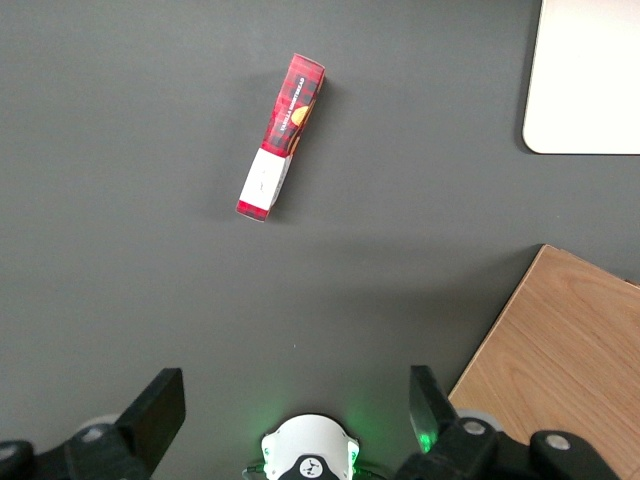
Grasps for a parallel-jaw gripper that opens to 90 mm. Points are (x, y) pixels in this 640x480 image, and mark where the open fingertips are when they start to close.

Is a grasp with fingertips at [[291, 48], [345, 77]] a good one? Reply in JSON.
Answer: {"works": false, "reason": "off_balance"}

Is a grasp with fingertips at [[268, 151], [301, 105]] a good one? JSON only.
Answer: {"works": false, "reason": "too_narrow"}

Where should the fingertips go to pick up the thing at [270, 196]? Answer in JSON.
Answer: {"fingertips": [[259, 133], [299, 151]]}

